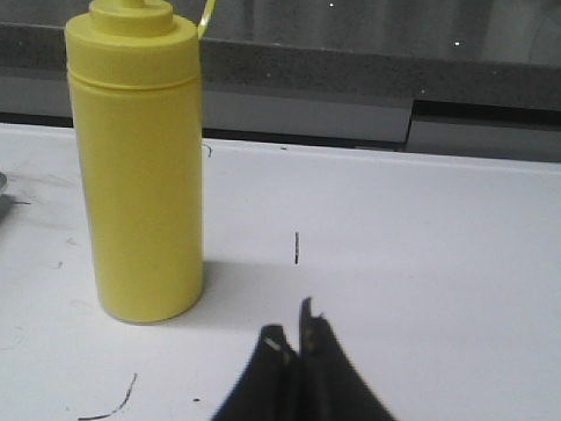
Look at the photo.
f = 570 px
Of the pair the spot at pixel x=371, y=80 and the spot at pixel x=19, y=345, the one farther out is the spot at pixel x=371, y=80.
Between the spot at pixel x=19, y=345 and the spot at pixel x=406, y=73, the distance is three hundred sixty-five millimetres.
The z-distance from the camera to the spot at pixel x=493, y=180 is five hundred ten millimetres.
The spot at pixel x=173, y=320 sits three hundred thirty-six millimetres from the camera.
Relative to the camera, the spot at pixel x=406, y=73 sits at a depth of four hundred ninety-seven millimetres.
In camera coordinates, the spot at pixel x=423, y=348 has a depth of three hundred thirty-two millimetres.
